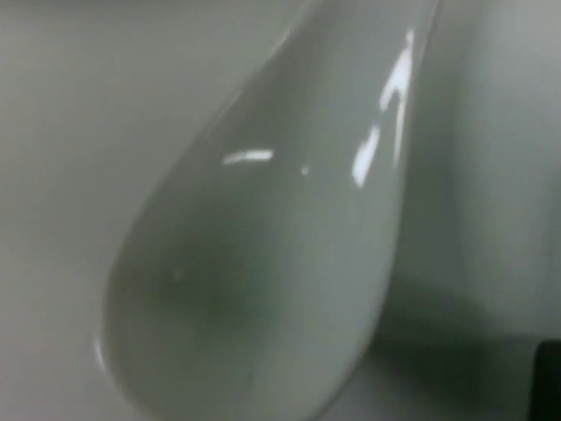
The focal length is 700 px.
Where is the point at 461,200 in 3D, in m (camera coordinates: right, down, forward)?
(0.031, -0.002, 0.119)

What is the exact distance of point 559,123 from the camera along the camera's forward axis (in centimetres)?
11.5

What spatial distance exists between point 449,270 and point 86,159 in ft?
0.211

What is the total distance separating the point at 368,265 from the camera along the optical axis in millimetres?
120

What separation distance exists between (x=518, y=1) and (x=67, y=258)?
87mm

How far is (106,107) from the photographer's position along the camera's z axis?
0.396 ft

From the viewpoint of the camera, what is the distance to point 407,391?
0.125m

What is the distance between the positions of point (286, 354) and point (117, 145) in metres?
0.045

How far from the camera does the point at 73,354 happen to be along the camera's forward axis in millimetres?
128

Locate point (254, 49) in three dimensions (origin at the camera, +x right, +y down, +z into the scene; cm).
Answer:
(-0.4, -2.6, 11.6)

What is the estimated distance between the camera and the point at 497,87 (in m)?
0.115

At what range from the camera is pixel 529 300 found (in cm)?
12.1

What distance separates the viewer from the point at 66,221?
125 millimetres

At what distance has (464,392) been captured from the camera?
0.407ft

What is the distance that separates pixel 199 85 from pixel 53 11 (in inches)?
1.01

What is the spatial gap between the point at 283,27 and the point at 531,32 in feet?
0.135

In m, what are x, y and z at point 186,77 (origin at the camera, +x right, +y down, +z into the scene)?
(-0.015, -0.022, 0.119)

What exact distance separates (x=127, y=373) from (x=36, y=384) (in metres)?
0.018
